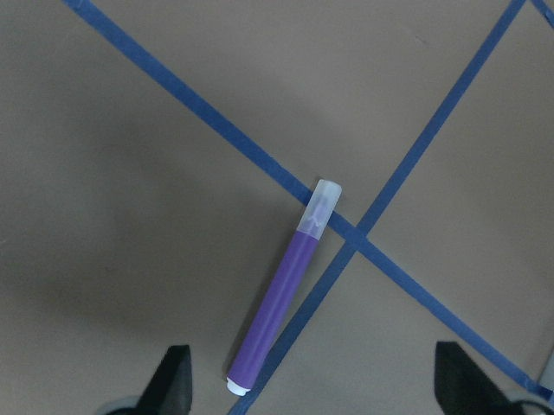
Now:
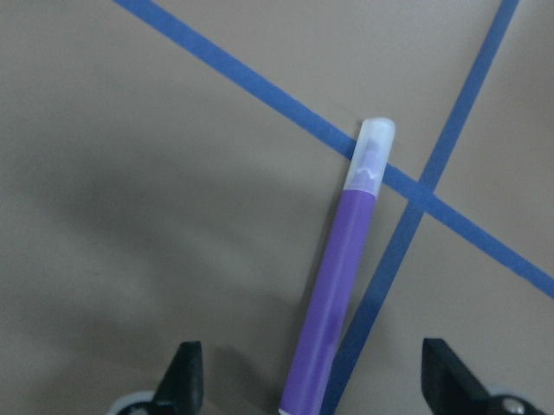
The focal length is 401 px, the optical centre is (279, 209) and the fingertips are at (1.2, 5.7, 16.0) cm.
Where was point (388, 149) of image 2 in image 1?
[333, 204]
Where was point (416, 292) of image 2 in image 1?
[340, 308]
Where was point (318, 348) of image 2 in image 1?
[259, 340]
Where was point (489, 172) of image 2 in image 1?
[414, 224]
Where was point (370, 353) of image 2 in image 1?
[299, 347]
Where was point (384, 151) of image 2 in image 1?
[330, 206]
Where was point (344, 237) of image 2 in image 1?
[291, 264]
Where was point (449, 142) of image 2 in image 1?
[386, 199]
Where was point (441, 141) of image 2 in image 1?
[380, 197]
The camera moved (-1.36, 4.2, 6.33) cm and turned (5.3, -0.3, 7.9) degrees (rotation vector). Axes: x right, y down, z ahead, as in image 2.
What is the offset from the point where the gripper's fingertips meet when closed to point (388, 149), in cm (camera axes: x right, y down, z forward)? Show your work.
Same point in image 1: (333, 204)
Lens distortion: small
With the camera's turn undone = (333, 204) rotated by (-5.3, 0.3, -7.9) degrees = (337, 233)
Disparity in y = 233 - 149 = 84 px
Pixels from centre = 233 - 209 = 24 px
Depth = (focal length * move down - pixels from centre * move ahead) / disparity = (401 * 4.2 - 24 * 6.33) / 84 = (1684.2 - 151.92) / 84 = 1532.28 / 84 = 18.2 cm
Right of the camera = (x - centre x) * depth / focal length = (388 - 279) * 18.2 / 401 = 4.9 cm
Down from the camera = (y - centre y) * depth / focal length = (149 - 209) * 18.2 / 401 = -2.7 cm
From the fingertips = (right, down, depth) - fingertips = (4.9, -2.7, 18.2) - (1.2, 5.7, 16.0) = (3.7, -8.4, 2.2) cm
Would closing now pinch that exact spot? no
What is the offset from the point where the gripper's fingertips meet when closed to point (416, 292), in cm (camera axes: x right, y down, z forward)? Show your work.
Same point in image 1: (340, 308)
Lens distortion: small
With the camera's turn undone = (340, 308) rotated by (-5.3, 0.3, -7.9) degrees = (360, 339)
Disparity in x = 360 - 416 = -56 px
Pixels from centre = 360 - 279 = 81 px
Depth = (focal length * move right - pixels from centre * move ahead) / disparity = (401 * (-1.36) - 81 * 6.33) / (-56) = (-545.36 - 512.73) / (-56) = -1058.09 / (-56) = 18.9 cm
Right of the camera = (x - centre x) * depth / focal length = (416 - 279) * 18.9 / 401 = 6.5 cm
Down from the camera = (y - centre y) * depth / focal length = (292 - 209) * 18.9 / 401 = 3.9 cm
From the fingertips = (right, down, depth) - fingertips = (6.5, 3.9, 18.9) - (1.2, 5.7, 16.0) = (5.3, -1.8, 2.9) cm
Would closing now pinch that exact spot? no
